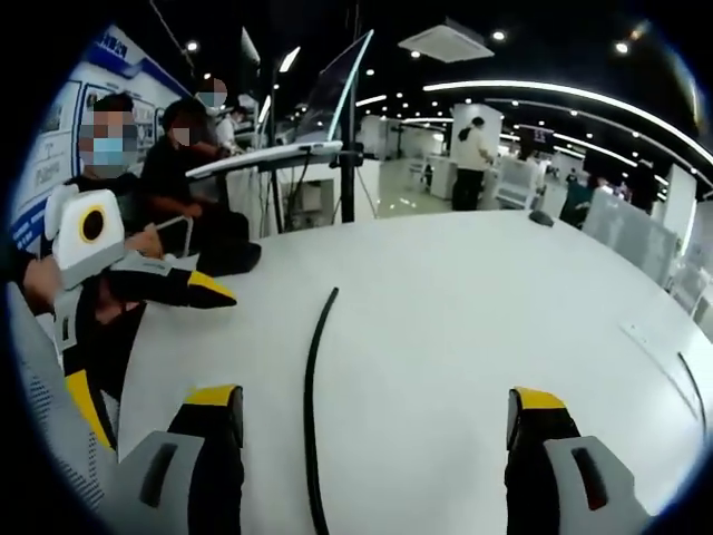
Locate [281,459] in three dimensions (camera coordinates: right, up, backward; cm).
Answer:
(-5.1, -11.2, -10.4)

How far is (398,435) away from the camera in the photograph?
125 millimetres

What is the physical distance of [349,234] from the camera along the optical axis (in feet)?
1.301

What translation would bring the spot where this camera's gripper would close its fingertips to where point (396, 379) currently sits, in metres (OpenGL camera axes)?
(0.019, -0.016, -0.038)

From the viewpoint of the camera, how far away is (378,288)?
0.265 m

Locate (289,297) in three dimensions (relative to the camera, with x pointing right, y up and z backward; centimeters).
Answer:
(-8.3, -2.3, -24.5)

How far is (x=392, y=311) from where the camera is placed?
232 mm

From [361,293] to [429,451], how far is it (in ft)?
0.573

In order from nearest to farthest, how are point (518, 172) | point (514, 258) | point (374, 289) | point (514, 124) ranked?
point (374, 289), point (514, 258), point (518, 172), point (514, 124)

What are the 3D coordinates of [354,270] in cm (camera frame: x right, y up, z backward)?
(-1.4, 0.7, -29.7)

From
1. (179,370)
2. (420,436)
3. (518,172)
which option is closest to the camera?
(420,436)

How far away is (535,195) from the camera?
2081 millimetres

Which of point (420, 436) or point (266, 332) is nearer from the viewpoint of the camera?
point (420, 436)

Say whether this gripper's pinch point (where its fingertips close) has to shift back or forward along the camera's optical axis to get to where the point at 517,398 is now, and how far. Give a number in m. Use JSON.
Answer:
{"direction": "back", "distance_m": 0.046}

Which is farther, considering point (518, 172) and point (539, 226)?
point (518, 172)

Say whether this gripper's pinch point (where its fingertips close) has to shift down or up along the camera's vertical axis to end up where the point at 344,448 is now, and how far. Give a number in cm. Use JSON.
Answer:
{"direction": "down", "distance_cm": 4.4}

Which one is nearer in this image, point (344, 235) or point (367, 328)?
point (367, 328)

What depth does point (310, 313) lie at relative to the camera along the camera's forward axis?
22.4cm

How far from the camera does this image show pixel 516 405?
7.6cm

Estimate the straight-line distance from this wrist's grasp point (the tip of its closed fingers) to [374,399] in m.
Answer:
0.034

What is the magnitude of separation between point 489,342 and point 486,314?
4.2cm

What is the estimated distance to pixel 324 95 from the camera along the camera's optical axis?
33.2 cm

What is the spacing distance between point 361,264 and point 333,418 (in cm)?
20.7

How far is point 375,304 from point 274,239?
0.772ft

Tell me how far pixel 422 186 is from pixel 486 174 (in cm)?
143.9

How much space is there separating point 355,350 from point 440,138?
5.765 metres

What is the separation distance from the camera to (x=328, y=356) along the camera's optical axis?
182 millimetres
